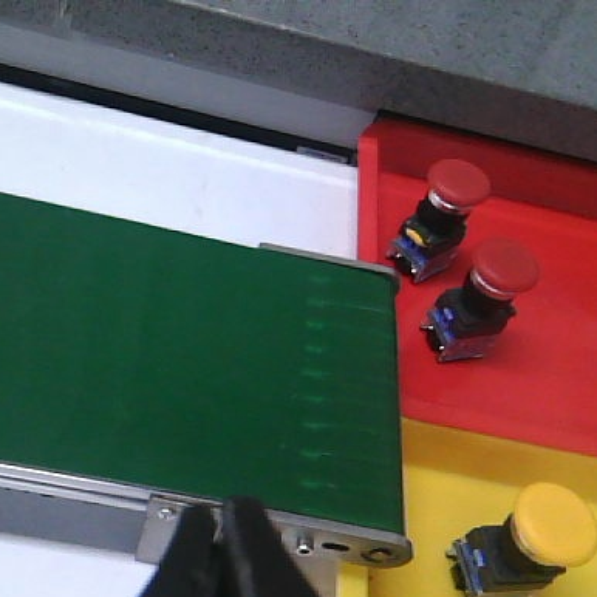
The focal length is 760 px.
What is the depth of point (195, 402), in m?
0.341
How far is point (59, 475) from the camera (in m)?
0.310
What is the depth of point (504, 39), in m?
0.524
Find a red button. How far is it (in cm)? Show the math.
Location: (458, 181)
Edge pixels: (430, 168), (486, 197)
Size in the image = √((486 − 430)² + (197 − 168)²) = 63 px
Real size ≈ 3.7 cm
Distance = focal length × real size ÷ size in the image = 760 × 3.7 ÷ 63 = 44.6 cm
